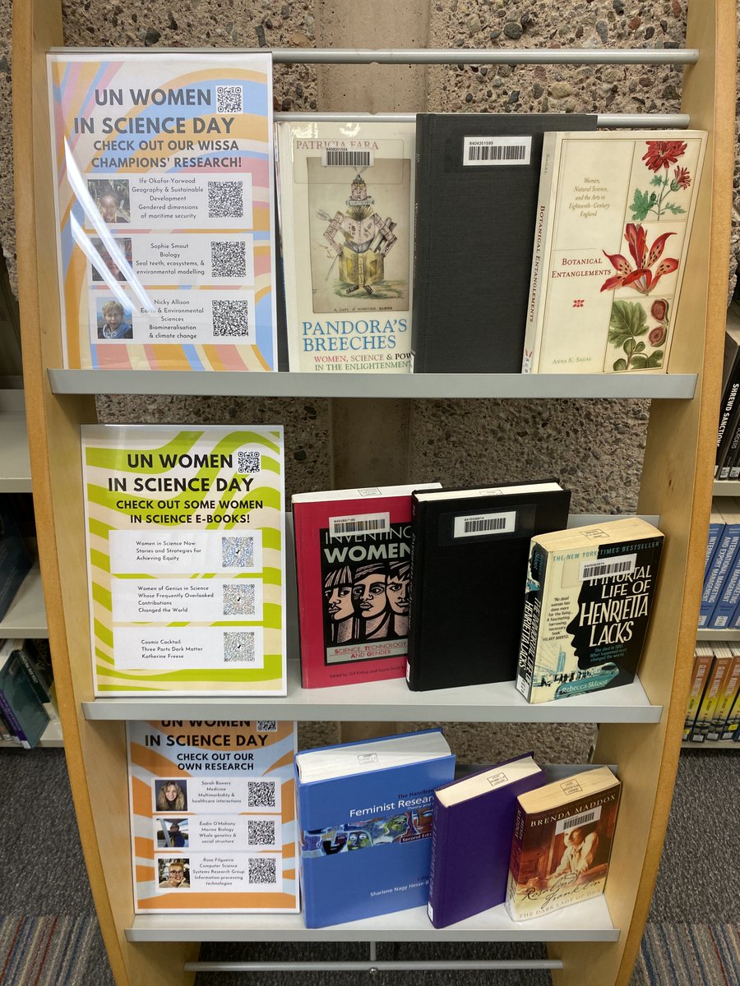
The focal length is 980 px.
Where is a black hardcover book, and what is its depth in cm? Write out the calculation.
Location: (477, 236)
Edge pixels: (459, 371), (492, 113)
Size in pixels = √((492 − 459)² + (371 − 113)²) = 260 px
Actual size ≈ 24.1 cm
Depth = focal length × actual size ÷ size in pixels = 980 × 24.1 ÷ 260 = 90.8 cm
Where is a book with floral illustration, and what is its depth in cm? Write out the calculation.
Location: (611, 248)
Edge pixels: (581, 370), (638, 130)
Size in pixels = √((638 − 581)² + (370 − 130)²) = 247 px
Actual size ≈ 23.1 cm
Depth = focal length × actual size ÷ size in pixels = 980 × 23.1 ÷ 247 = 91.7 cm
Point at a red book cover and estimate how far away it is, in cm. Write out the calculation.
Location: (352, 583)
Edge pixels: (349, 682), (358, 489)
Size in pixels = √((358 − 349)² + (682 − 489)²) = 193 px
Actual size ≈ 20.3 cm
Depth = focal length × actual size ÷ size in pixels = 980 × 20.3 ÷ 193 = 103.1 cm
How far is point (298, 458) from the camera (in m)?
1.250
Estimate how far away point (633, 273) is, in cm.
93.1
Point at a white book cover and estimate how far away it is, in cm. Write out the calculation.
Location: (346, 245)
Edge pixels: (344, 122), (350, 370)
Size in pixels = √((350 − 344)² + (370 − 122)²) = 248 px
Actual size ≈ 23.8 cm
Depth = focal length × actual size ÷ size in pixels = 980 × 23.8 ÷ 248 = 94.0 cm
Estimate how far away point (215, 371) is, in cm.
92.3
